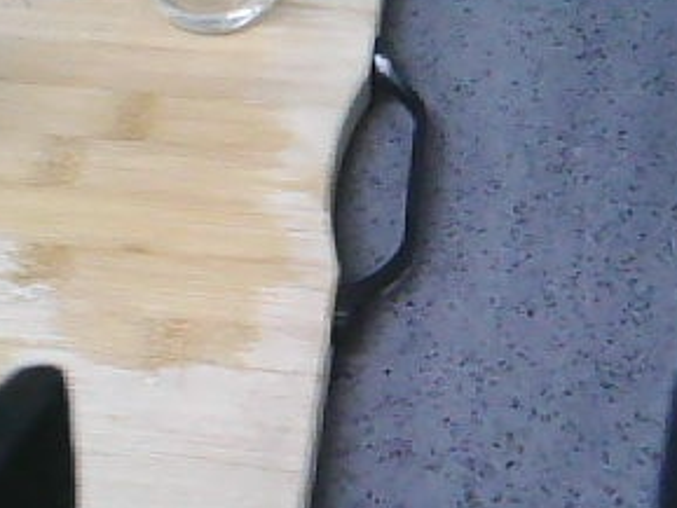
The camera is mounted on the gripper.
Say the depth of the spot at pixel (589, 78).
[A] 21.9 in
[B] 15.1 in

B

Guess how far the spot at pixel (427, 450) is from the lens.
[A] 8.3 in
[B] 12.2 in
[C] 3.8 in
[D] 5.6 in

B

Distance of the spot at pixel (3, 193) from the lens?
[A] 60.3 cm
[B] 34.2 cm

B

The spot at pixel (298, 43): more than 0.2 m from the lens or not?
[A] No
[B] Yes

B

